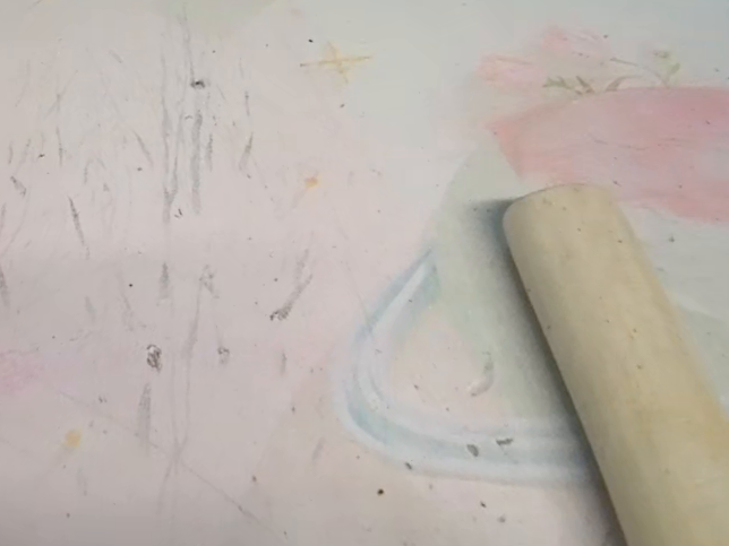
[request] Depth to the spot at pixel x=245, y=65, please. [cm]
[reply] Looks like 31.8 cm.
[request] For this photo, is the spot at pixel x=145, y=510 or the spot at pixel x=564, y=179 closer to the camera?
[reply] The spot at pixel x=145, y=510, by the look of it.
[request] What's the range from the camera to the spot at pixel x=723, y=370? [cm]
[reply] Maybe 25.0 cm.
